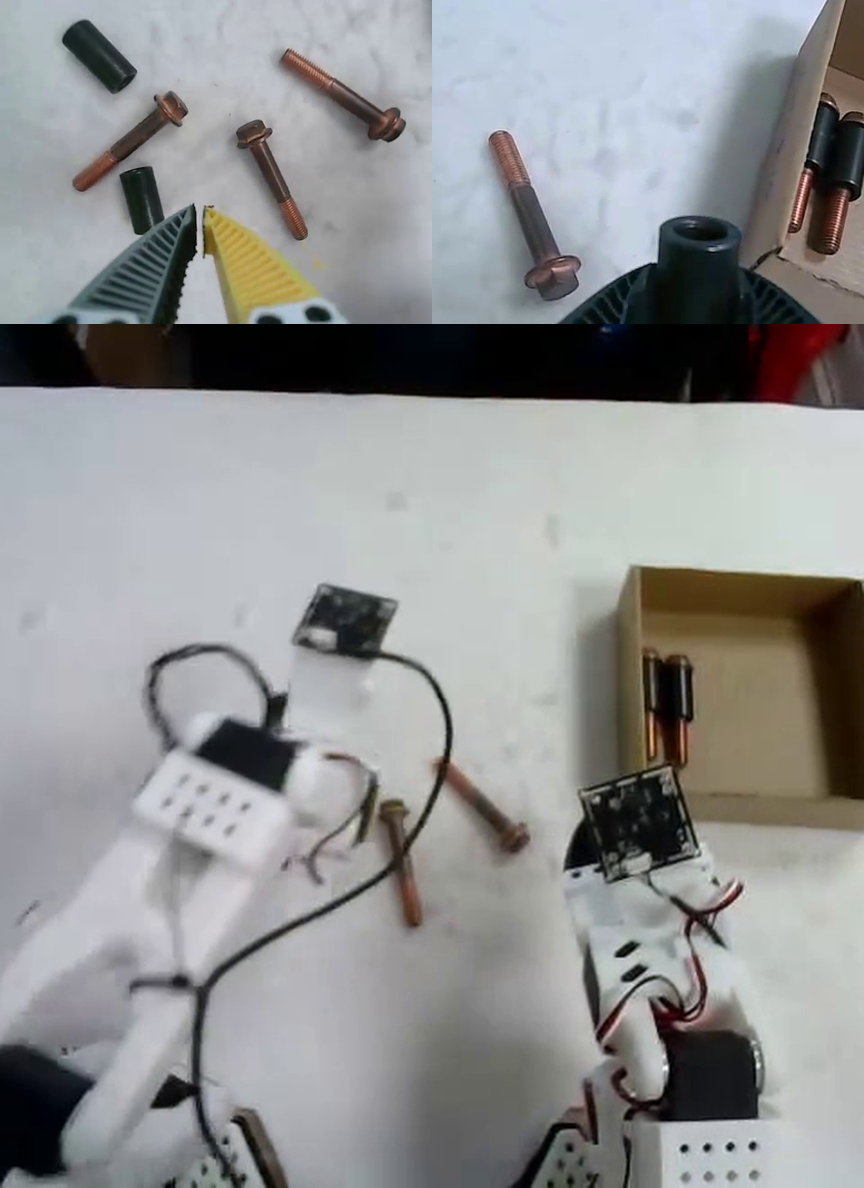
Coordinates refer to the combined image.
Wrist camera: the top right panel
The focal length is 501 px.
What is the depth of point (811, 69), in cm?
22.9
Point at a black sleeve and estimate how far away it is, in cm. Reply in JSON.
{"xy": [698, 312], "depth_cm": 11.7}
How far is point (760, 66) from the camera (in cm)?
28.6
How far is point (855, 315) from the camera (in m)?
0.188
